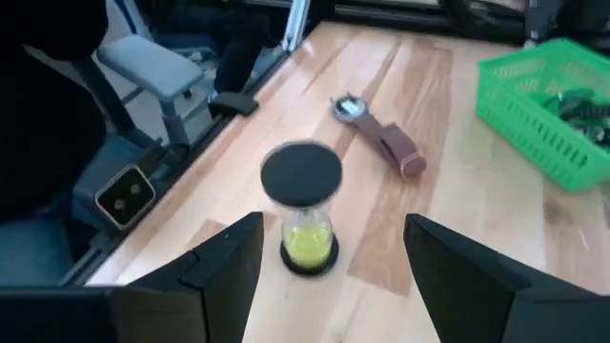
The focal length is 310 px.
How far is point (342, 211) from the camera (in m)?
0.272
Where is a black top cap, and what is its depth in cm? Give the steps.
Pixel: (301, 167)
Opposite edges: (261, 174), (341, 174)
Apparent size = 341 - 261 = 80 px
Actual size ≈ 4.5 cm
Distance = focal length × actual size / apparent size = 310 × 4.5 / 80 = 17.4 cm
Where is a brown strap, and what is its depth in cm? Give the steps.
Pixel: (386, 137)
Opposite edges: (381, 153), (403, 132)
Apparent size = √((403 - 381)² + (153 - 132)²) = 30 px
Actual size ≈ 2.8 cm
Distance = focal length × actual size / apparent size = 310 × 2.8 / 30 = 28.9 cm
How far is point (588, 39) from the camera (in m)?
0.396
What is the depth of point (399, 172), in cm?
29.5
